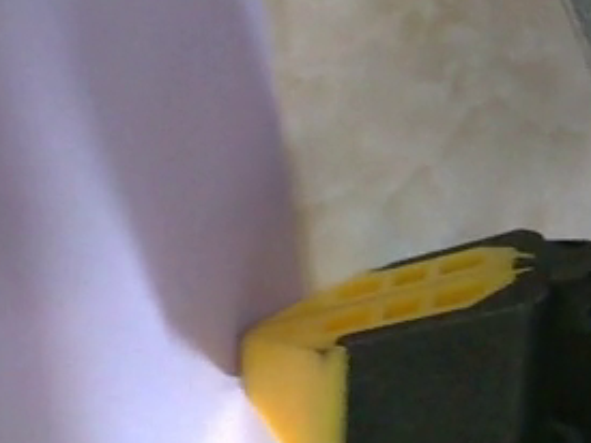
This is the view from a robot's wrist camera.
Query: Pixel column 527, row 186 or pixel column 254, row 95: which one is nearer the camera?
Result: pixel column 254, row 95
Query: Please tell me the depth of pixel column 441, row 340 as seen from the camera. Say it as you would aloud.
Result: fifteen centimetres
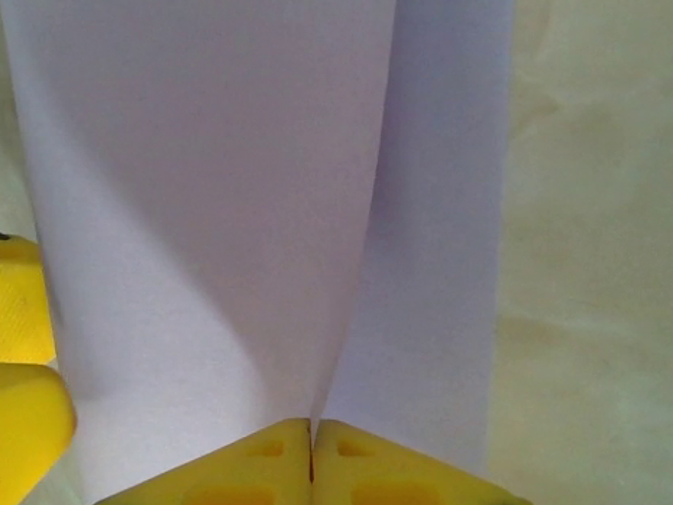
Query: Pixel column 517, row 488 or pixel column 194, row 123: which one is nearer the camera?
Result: pixel column 517, row 488
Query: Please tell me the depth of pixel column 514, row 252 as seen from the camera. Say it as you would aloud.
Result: eight centimetres
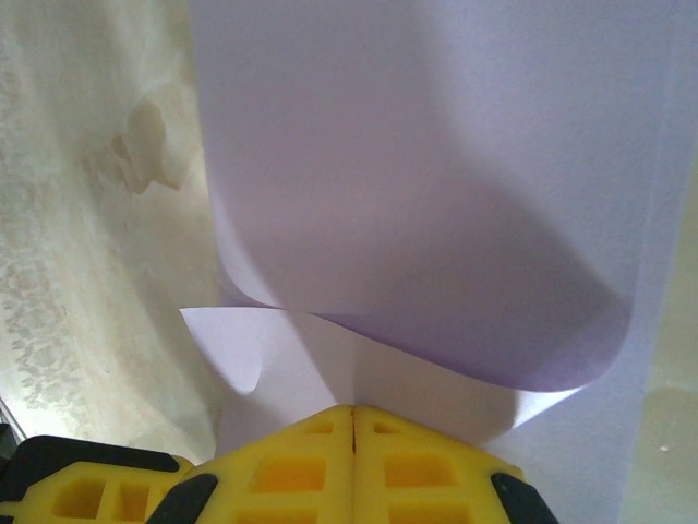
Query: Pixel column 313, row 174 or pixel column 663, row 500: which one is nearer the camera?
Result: pixel column 663, row 500
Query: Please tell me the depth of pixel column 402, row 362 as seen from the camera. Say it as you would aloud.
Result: eight centimetres
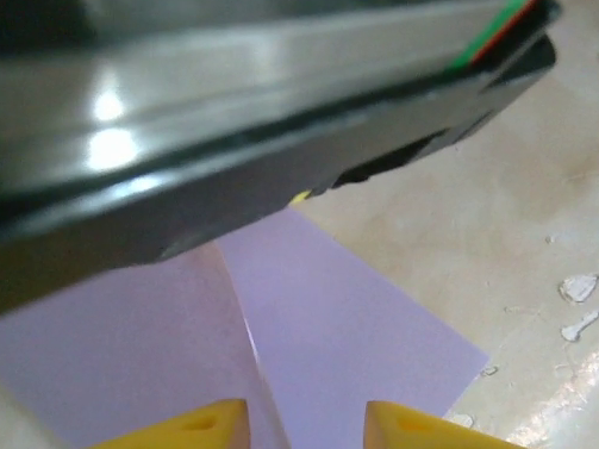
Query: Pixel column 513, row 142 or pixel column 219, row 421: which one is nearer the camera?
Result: pixel column 219, row 421
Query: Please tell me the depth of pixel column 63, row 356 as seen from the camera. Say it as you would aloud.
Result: fourteen centimetres
